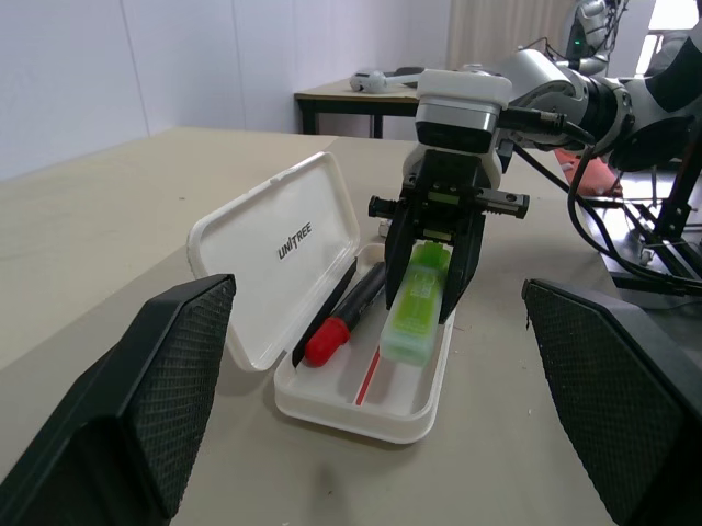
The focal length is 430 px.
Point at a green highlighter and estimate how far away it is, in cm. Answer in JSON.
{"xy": [416, 305], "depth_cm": 22.4}
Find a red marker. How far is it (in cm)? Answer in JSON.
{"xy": [339, 323], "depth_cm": 26.7}
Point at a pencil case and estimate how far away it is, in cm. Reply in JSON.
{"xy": [418, 397], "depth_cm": 22.5}
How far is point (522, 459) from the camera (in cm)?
19.3
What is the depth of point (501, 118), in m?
0.22
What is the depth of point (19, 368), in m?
0.26
